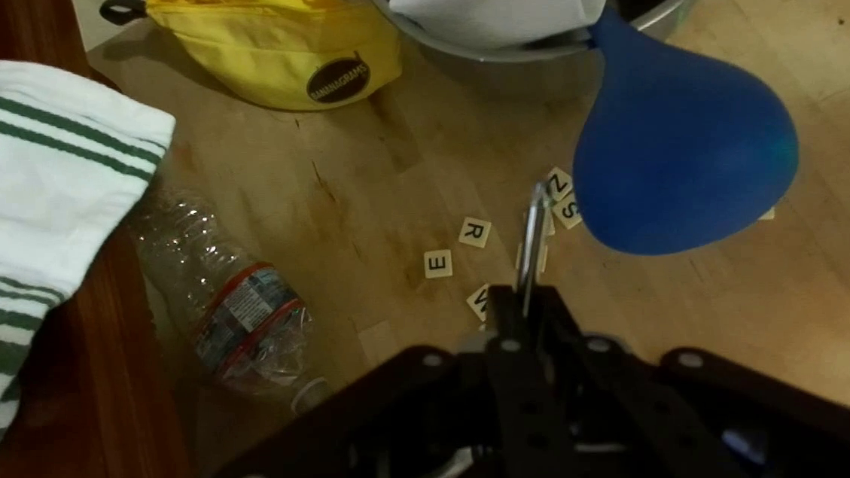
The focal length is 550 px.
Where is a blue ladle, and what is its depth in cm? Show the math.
Pixel: (684, 160)
Edge pixels: (622, 251), (712, 59)
Span in pixels = √((712 − 622)² + (251 − 59)²) = 212 px
True span ≈ 7.9 cm
Depth = focal length × true span / span in pixels = 550 × 7.9 / 212 = 20.5 cm
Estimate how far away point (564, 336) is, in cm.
13.7
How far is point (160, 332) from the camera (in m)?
0.421
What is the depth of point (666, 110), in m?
0.209
